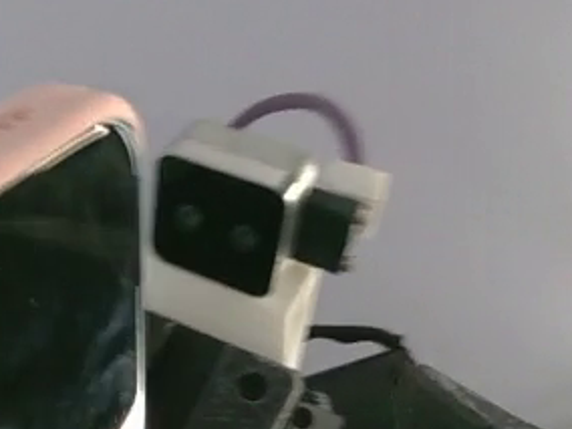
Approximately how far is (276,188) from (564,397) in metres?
0.787

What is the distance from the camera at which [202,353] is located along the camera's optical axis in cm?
21.6

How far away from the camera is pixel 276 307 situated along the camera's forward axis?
0.794 feet

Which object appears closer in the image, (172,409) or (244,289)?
(172,409)

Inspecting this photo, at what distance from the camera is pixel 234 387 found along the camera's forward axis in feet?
0.685

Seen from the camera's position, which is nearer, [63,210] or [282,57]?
[63,210]

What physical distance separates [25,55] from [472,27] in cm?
41.8

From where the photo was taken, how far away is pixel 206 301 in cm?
24.1

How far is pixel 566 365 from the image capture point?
0.906m

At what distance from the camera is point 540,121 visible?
827mm

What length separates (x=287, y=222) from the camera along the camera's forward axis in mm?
232

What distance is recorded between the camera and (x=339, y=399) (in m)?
0.282

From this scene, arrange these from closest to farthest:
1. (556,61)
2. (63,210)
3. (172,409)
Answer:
1. (63,210)
2. (172,409)
3. (556,61)

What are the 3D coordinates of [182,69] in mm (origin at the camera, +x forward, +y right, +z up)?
(739, -98, 134)

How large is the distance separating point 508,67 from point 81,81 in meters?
0.408

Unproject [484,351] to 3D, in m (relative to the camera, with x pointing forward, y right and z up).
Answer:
(0.880, 0.212, -0.150)

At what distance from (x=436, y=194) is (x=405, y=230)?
4.6 centimetres

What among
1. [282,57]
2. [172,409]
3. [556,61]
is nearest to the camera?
[172,409]

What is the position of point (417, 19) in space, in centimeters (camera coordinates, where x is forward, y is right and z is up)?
(77.5, 11.9, 18.0)

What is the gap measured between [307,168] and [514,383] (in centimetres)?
73.6

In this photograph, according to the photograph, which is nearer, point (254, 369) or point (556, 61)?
point (254, 369)

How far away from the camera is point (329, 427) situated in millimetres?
242

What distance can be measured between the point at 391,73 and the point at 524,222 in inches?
8.42
